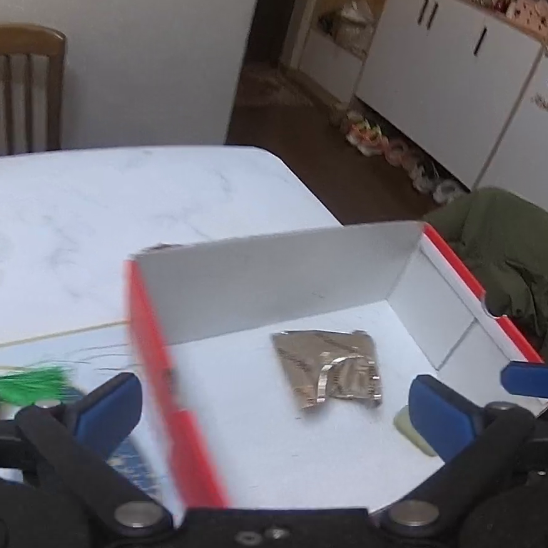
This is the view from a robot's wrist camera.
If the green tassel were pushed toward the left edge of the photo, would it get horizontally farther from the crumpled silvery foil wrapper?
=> Yes.
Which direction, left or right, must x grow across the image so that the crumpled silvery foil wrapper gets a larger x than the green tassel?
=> Right.
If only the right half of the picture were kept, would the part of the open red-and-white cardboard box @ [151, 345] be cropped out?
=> Yes.
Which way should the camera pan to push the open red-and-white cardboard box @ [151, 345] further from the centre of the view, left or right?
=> Right.
